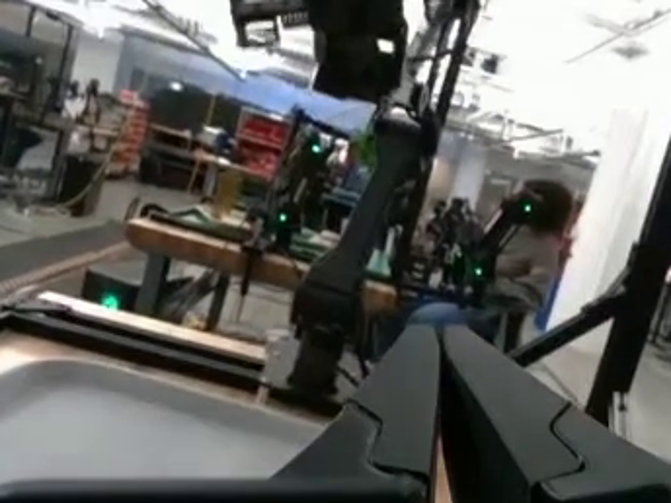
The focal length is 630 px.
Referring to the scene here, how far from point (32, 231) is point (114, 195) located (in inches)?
42.67

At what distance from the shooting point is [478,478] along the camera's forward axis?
7.6cm

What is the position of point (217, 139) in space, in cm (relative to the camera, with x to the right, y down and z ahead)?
(-99.2, -95.8, 549.8)

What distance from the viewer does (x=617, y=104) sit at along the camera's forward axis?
472.8 centimetres

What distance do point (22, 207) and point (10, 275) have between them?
176.2 centimetres

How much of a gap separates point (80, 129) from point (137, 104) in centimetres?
51.5

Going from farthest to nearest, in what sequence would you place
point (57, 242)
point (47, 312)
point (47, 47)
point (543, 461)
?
point (47, 47)
point (57, 242)
point (47, 312)
point (543, 461)

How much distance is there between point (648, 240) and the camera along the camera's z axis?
2.372 feet

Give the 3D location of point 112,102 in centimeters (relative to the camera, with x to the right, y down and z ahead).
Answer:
(-187.8, -126.7, 552.9)

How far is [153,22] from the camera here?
18.111ft

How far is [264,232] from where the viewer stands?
74.88 inches

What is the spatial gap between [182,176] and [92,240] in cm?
109.4

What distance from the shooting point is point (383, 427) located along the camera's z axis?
6.9cm

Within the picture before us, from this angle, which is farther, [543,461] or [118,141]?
[118,141]

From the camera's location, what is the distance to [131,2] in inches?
216.84

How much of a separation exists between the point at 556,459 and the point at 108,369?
0.669m

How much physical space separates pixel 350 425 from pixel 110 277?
2.496 m

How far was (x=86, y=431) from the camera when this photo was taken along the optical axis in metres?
0.569

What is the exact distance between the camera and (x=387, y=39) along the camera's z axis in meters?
0.506

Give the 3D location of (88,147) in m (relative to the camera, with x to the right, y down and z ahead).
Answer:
(-2.069, -0.884, 5.531)

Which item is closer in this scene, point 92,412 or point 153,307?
point 92,412

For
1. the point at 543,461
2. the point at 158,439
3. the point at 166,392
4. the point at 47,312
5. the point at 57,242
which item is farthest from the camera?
the point at 57,242

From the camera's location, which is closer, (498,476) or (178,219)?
(498,476)
